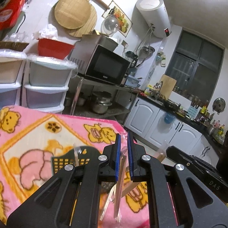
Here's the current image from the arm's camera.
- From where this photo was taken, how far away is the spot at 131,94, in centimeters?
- It's about 181.1 centimeters away.
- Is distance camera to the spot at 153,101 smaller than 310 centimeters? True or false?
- True
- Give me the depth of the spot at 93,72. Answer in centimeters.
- 79.4 centimeters or so.
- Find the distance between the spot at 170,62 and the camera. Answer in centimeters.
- Maybe 197.9 centimeters.
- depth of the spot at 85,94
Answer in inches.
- Around 51.3 inches.
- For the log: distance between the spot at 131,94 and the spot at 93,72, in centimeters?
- approx 112.0 centimeters
